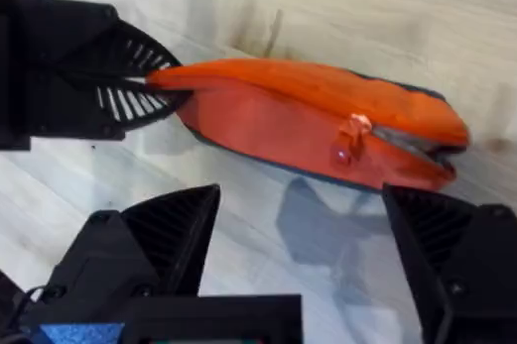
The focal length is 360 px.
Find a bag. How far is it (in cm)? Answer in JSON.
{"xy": [271, 105], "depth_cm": 22.6}
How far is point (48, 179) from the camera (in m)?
0.426
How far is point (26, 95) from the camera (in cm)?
21.8
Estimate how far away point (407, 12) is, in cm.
27.6
